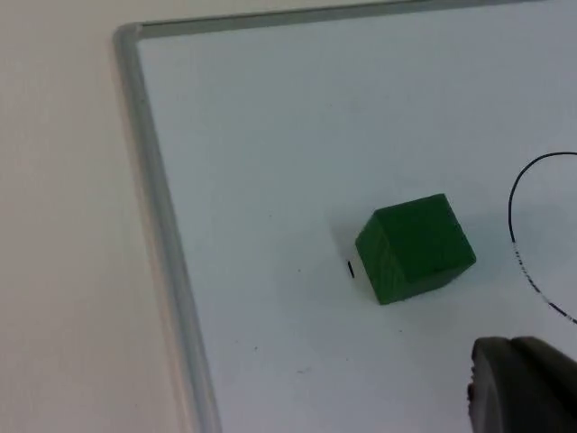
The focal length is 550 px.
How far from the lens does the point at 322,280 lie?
369mm

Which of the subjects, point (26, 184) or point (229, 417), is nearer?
point (229, 417)

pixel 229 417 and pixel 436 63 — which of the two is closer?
pixel 229 417

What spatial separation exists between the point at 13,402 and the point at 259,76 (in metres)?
0.287

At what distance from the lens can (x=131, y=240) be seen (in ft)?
1.181

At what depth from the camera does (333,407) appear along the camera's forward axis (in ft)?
1.088

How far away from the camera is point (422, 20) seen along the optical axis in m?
0.509

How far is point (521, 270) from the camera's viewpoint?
0.400 meters

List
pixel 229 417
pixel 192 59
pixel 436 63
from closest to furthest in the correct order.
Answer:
pixel 229 417, pixel 192 59, pixel 436 63

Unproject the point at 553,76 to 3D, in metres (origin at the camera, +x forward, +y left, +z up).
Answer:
(0.503, -0.235, 0.135)

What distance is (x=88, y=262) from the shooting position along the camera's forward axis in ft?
1.140

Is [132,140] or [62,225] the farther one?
[132,140]

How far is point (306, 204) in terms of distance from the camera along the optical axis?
39.5cm

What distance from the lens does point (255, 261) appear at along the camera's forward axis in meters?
0.367

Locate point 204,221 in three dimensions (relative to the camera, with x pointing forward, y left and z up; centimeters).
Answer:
(37.5, 6.0, 0.3)

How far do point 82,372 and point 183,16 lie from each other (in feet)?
0.968

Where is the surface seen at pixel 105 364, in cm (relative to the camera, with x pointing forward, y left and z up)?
(32.1, 10.7, -8.0)

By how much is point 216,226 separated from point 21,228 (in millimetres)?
121

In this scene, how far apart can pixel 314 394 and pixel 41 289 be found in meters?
0.175

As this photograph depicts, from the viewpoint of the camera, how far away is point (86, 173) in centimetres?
37.7

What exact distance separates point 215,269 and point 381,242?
0.355ft

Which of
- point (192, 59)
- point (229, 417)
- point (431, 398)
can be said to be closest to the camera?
point (229, 417)

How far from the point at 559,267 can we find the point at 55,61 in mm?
402
